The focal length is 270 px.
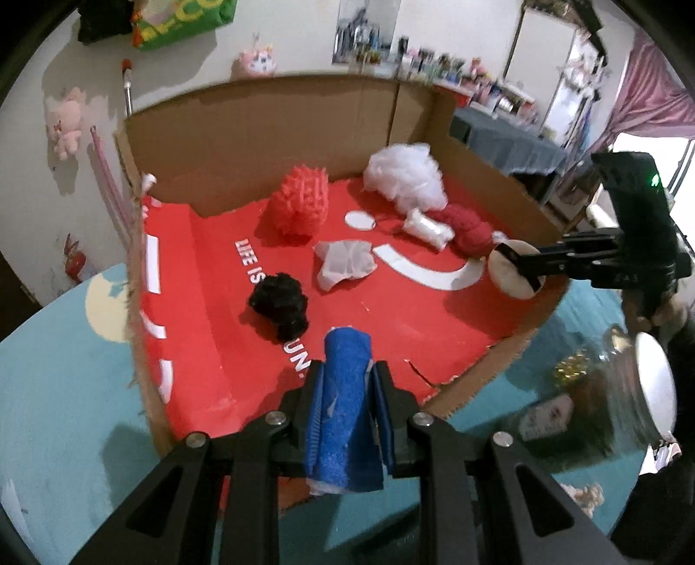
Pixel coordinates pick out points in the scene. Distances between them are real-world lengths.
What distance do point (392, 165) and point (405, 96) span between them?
0.337 ft

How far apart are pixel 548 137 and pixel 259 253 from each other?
178.0cm

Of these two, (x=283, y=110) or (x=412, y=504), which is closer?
(x=412, y=504)

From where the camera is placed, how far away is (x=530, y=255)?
0.574 ft

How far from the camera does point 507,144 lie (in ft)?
2.293

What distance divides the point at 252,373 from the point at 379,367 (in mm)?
91

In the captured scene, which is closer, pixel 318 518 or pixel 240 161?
pixel 318 518

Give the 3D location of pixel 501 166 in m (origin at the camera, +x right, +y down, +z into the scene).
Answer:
(0.571, -0.505, 0.781)

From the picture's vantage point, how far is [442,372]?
17.1 cm

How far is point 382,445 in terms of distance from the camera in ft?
0.256

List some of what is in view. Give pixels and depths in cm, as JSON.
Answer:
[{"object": "open cardboard box", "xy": [269, 131], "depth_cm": 20.6}, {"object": "rolled blue towel", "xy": [343, 391], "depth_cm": 10.1}]

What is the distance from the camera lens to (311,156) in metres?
0.254

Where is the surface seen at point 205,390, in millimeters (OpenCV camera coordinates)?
(-81, 50, 129)

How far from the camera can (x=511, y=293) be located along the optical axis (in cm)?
19.4

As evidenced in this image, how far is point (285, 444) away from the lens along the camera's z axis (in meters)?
0.070

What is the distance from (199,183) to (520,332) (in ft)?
1.013

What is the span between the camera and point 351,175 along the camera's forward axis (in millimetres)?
303

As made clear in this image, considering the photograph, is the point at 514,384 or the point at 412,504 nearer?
the point at 412,504
